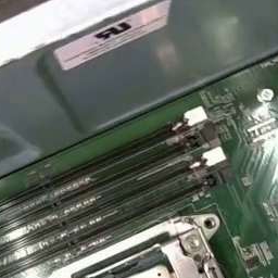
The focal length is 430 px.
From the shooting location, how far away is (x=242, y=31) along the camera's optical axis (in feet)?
0.536

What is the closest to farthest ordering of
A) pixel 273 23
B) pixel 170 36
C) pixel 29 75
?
1. pixel 29 75
2. pixel 170 36
3. pixel 273 23

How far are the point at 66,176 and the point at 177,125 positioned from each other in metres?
0.060

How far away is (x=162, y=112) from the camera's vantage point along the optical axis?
0.717 feet

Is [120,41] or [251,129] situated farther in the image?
[251,129]

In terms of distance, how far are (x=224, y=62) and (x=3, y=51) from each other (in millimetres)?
145

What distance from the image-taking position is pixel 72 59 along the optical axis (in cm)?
11.2

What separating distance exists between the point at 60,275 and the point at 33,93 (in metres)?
0.117

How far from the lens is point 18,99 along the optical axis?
119 mm

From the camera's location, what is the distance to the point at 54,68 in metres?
0.111

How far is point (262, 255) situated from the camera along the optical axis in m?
0.211

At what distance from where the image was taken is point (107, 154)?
212 mm

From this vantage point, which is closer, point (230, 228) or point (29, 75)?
point (29, 75)

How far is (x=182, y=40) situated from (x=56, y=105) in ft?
0.151

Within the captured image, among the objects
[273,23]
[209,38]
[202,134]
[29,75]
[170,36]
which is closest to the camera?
[29,75]

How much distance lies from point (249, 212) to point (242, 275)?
0.031 m

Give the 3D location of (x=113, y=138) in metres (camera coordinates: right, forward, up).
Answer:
(-0.013, 0.216, 0.000)

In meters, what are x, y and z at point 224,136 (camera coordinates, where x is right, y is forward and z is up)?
(0.042, 0.219, 0.001)

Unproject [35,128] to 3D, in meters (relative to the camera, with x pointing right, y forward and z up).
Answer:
(-0.038, 0.158, 0.004)

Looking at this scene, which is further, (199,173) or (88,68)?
(199,173)

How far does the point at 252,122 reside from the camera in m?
0.220

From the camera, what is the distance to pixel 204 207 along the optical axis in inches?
8.41

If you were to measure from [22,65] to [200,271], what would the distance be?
14.3 centimetres
